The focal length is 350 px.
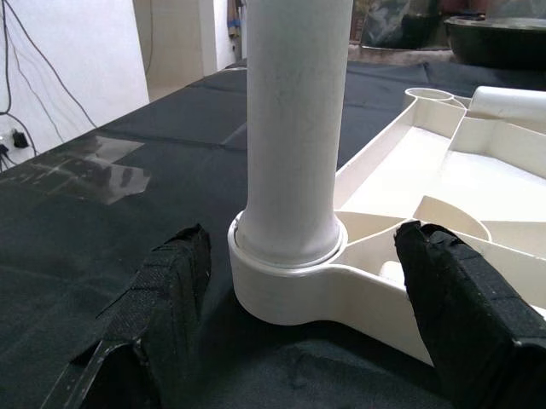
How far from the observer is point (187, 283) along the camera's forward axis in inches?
3.25

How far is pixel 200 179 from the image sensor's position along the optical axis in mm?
288

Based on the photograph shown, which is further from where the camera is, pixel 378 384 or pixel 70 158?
pixel 70 158

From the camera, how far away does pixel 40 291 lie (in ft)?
0.582

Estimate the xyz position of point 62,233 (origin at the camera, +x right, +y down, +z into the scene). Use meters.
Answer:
(-0.133, 0.018, 0.221)

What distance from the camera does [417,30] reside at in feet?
3.425

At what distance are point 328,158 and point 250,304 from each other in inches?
3.12

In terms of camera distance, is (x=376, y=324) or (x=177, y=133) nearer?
(x=376, y=324)

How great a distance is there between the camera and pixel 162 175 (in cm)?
29.2

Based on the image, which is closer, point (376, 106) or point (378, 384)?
point (378, 384)

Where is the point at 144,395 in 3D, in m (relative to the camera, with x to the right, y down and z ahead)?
(-0.023, 0.035, 0.063)

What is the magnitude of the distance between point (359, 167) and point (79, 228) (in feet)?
0.639

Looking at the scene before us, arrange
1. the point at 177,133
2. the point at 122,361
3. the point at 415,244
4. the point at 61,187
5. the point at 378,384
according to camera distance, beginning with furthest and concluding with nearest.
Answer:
the point at 177,133 > the point at 61,187 > the point at 378,384 > the point at 415,244 > the point at 122,361

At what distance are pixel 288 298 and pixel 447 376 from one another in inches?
3.25

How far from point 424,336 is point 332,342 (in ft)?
0.262

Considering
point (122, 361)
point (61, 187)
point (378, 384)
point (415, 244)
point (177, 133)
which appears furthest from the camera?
point (177, 133)

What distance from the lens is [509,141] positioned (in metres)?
0.325

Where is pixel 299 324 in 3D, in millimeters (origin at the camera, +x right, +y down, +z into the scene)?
(13, 56, 162)

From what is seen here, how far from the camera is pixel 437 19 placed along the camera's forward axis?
105.2 centimetres

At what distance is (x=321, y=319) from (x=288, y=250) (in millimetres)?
48

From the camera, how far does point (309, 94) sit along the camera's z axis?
0.363 ft

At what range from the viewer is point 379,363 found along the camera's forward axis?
0.488 ft
